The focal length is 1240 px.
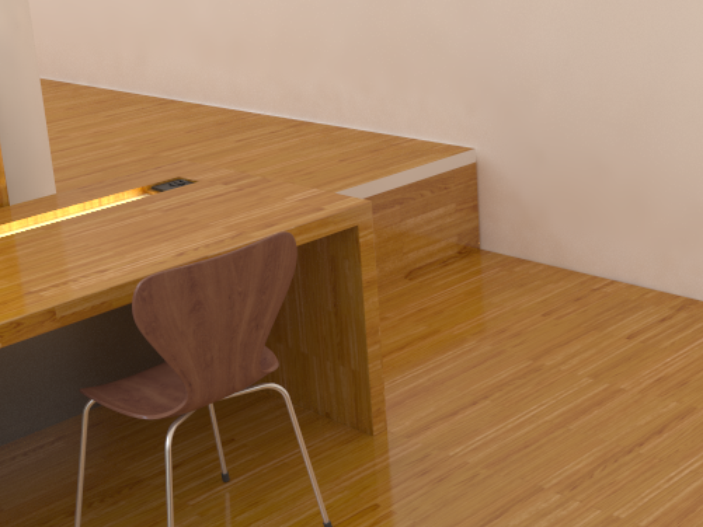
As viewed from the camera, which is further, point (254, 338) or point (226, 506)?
point (226, 506)

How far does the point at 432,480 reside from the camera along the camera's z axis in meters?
2.90

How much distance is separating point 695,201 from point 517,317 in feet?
2.14

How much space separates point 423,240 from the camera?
14.0 ft

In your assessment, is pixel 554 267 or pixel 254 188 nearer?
pixel 254 188

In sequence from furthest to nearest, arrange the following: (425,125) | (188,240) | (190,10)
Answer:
(190,10) → (425,125) → (188,240)

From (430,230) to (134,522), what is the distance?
1780 mm

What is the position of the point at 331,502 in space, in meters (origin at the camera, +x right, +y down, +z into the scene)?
(-0.04, 0.54, 2.84)

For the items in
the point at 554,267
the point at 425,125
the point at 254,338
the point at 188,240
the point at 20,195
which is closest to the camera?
the point at 254,338

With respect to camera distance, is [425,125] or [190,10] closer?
[425,125]

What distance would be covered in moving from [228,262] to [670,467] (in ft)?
3.90

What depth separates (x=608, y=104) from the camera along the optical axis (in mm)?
3911

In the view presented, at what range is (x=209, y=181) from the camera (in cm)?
326

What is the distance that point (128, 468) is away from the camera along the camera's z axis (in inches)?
121

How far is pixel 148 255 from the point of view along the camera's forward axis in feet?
8.82

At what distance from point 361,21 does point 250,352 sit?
2.40 meters

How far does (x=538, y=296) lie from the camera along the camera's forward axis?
3985mm

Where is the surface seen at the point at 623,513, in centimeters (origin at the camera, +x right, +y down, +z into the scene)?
(59, 54, 270)

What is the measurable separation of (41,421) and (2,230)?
0.58 metres

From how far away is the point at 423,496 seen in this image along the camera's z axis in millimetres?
2834

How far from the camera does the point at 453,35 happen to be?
4310 mm

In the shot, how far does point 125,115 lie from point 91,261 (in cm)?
279

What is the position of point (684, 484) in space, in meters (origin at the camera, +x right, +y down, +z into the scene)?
(0.75, 0.50, 2.80)
